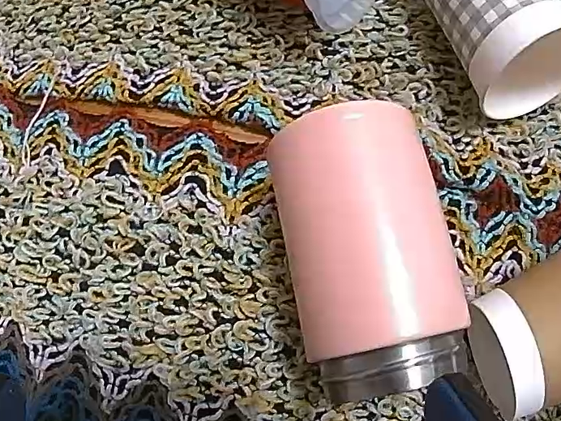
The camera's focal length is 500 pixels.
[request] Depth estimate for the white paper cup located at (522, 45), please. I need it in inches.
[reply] 6.4in
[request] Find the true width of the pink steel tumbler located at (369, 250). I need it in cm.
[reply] 5.8cm
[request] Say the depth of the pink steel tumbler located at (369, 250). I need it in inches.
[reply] 6.1in
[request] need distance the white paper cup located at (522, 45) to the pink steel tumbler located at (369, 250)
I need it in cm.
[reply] 10.9cm
